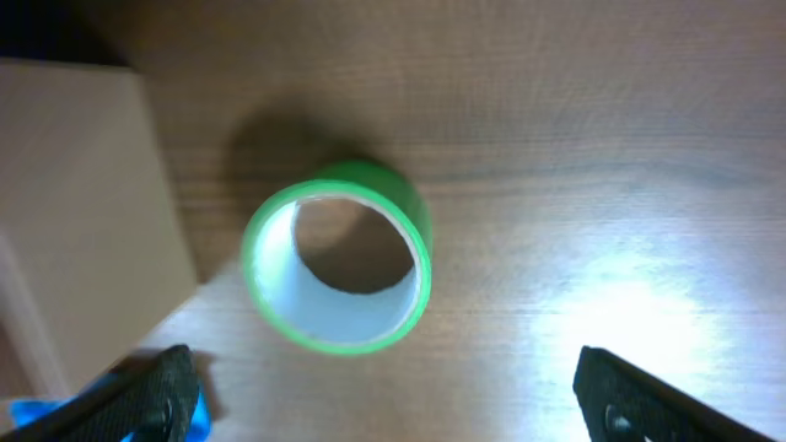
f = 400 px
Prompt: Suppose you drive the end effector forward by 0.2 meters. Would you still come up short of the masking-tape roll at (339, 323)?
Response: nope

Prompt: left or right to line up w/ the masking-tape roll?
Response: left

